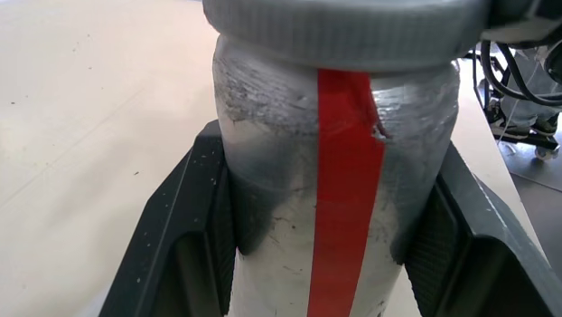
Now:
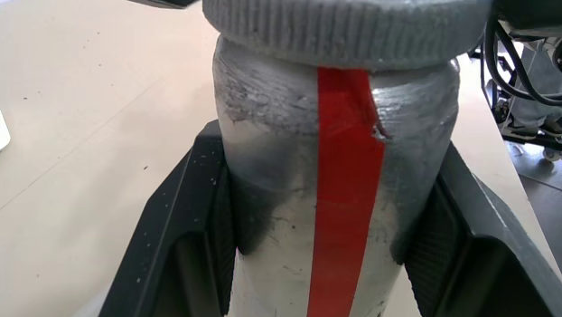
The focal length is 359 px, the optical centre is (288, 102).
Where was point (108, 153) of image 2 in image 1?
[99, 158]
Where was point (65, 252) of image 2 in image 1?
[54, 259]
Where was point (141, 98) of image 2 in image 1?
[132, 101]
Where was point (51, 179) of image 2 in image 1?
[41, 185]
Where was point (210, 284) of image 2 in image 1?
on the gripper
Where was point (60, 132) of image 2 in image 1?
[50, 137]
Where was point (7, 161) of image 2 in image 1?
out of view
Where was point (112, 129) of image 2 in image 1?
[103, 133]
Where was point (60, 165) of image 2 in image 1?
[49, 170]
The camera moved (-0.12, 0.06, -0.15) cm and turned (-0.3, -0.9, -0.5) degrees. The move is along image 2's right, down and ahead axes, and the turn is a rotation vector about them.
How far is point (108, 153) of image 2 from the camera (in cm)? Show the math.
In image 1: (99, 158)
Lens distortion: small
With the camera's turn undone = (99, 158) rotated by (0.3, 0.9, 0.5) degrees = (106, 154)
Shift in x = 106 − 108 = -2 px, too small to triangulate
Estimated depth ≈ 28.8 cm
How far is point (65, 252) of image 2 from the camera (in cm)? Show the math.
In image 1: (54, 259)
Lens distortion: small
With the camera's turn undone = (54, 259) rotated by (0.3, 0.9, 0.5) degrees = (61, 253)
Shift in x = 61 − 65 = -4 px, too small to triangulate
Estimated depth ≈ 21.2 cm
